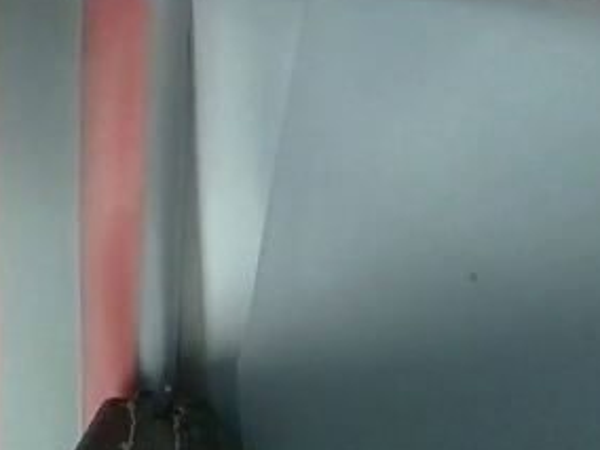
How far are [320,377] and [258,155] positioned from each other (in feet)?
0.072

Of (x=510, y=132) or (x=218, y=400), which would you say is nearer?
(x=510, y=132)

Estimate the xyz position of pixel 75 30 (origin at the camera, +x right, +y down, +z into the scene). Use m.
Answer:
(-0.022, -0.019, 0.079)

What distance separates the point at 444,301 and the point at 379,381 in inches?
0.42

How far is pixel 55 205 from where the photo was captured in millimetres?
86

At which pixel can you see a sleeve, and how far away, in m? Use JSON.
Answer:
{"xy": [495, 282], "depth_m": 0.072}

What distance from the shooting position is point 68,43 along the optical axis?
0.260 feet

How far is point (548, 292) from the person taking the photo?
0.233ft

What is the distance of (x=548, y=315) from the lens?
72mm

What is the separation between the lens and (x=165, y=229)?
8.4 cm

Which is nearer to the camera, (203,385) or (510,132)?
(510,132)

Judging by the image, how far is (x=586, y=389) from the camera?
7.2 cm

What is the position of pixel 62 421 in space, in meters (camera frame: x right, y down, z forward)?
(-0.028, 0.023, 0.096)

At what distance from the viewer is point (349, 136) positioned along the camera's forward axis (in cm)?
7.3

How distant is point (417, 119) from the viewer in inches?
2.78

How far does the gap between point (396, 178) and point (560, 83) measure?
0.59 inches
